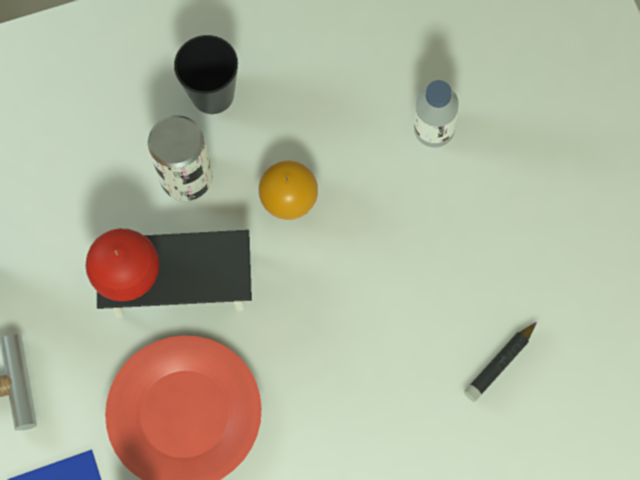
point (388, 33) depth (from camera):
1.94 m
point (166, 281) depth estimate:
1.78 m
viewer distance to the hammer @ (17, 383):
1.78 m
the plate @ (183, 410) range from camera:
1.79 m
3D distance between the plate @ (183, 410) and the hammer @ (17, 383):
0.20 m
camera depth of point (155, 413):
1.79 m
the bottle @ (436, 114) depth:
1.81 m
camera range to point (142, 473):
1.76 m
